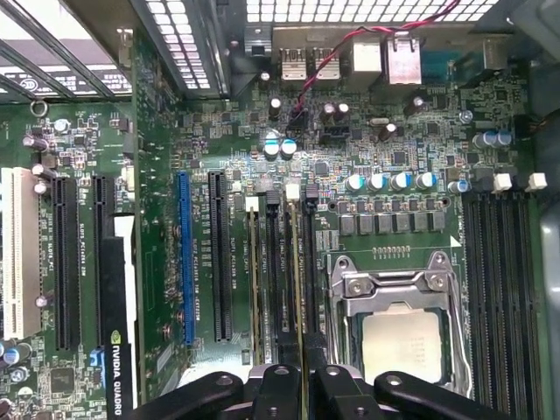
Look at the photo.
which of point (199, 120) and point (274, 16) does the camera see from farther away point (199, 120)
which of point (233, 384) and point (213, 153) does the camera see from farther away point (213, 153)
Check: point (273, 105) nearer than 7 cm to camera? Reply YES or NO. NO
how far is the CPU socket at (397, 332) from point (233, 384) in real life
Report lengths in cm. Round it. 11
